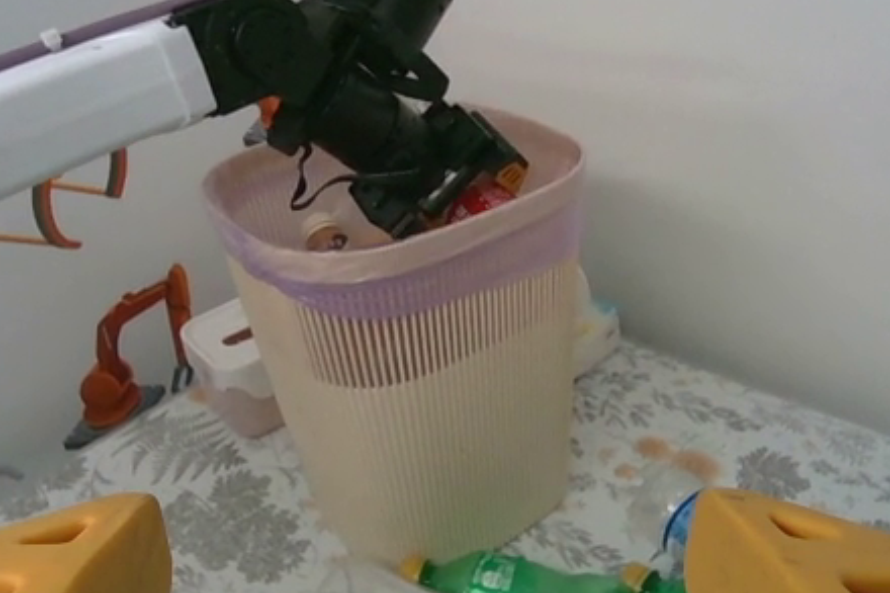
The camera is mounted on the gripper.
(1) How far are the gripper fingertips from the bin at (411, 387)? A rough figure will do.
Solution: 425 millimeters
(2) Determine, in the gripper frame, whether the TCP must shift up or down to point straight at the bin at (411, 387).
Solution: down
